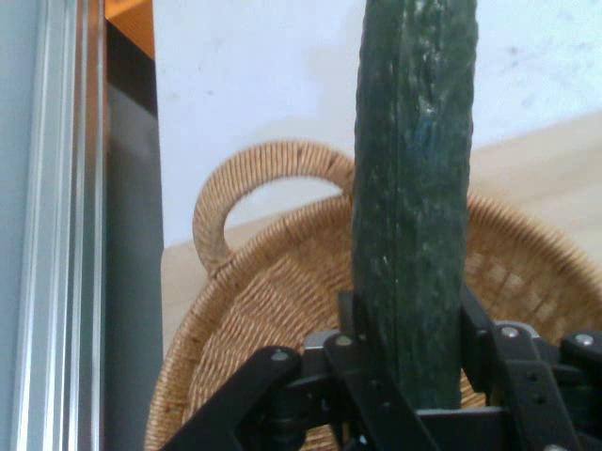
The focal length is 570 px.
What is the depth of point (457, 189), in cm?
15.2
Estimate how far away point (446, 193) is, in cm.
15.0
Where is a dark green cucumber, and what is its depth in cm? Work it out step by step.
Location: (414, 188)
Edge pixels: (352, 200), (466, 205)
Size in pixels = √((466 - 352)² + (205 - 200)²) = 114 px
Physical size ≈ 3.1 cm
Depth = focal length · physical size / size in pixels = 570 · 3.1 / 114 = 15.5 cm
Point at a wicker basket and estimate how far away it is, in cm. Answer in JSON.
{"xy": [255, 310], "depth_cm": 35.4}
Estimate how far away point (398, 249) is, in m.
0.151
